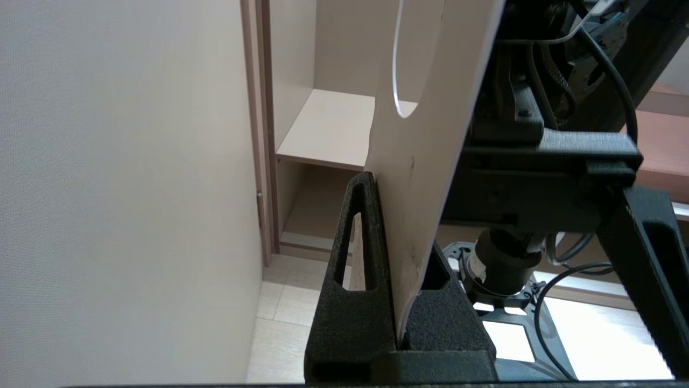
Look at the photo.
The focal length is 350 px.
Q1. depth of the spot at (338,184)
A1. 148.3 cm, roughly.

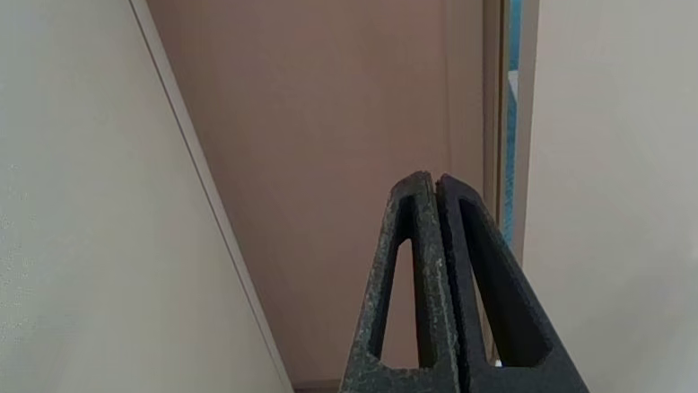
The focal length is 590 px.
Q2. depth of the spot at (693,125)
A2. 49.6 cm, roughly.

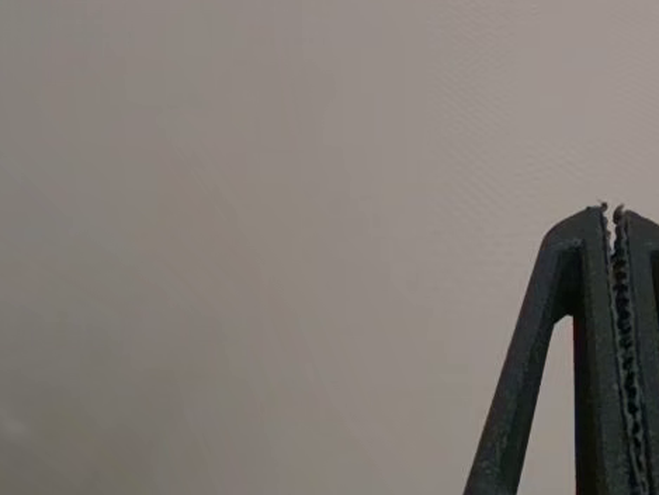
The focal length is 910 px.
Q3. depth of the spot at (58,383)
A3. 51.2 cm, roughly.

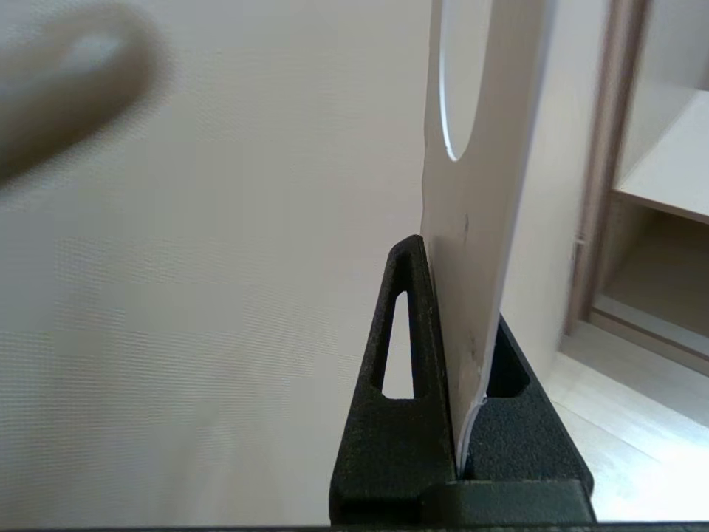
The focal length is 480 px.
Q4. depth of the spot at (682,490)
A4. 88.9 cm, roughly.

